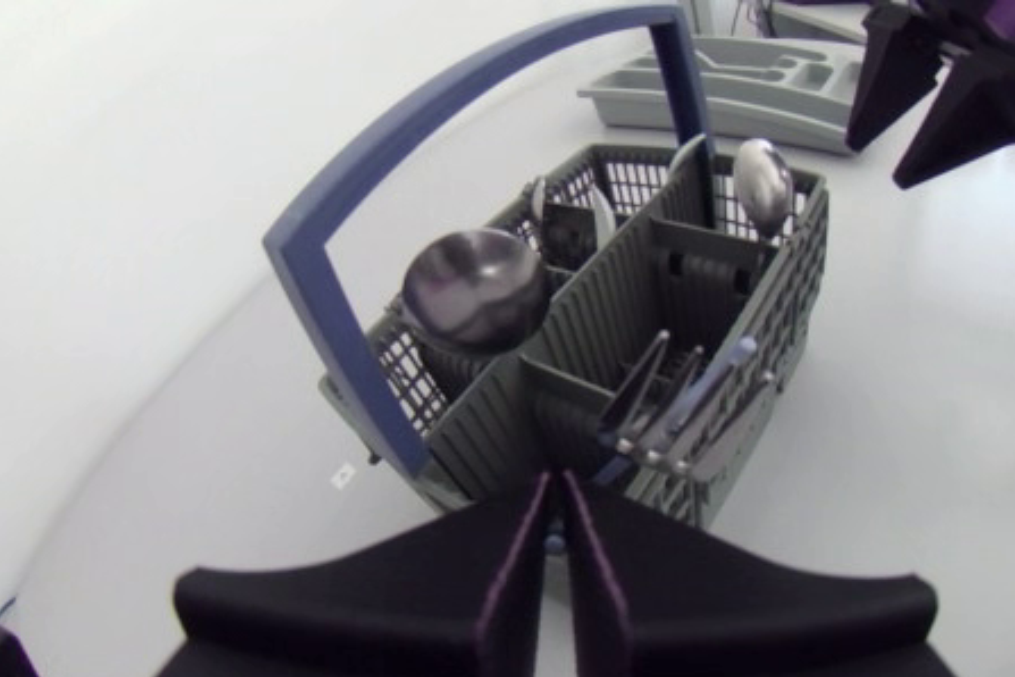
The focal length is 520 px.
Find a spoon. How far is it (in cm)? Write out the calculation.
Position in the image: (475, 282)
Opposite edges: (403, 291), (546, 291)
Apparent size = 546 − 403 = 143 px
Physical size ≈ 4.1 cm
Depth = focal length × physical size ÷ apparent size = 520 × 4.1 ÷ 143 = 14.9 cm
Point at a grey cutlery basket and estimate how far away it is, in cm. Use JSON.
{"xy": [686, 280], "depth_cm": 24.5}
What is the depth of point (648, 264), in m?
0.249
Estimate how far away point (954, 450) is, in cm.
22.3
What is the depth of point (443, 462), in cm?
17.8
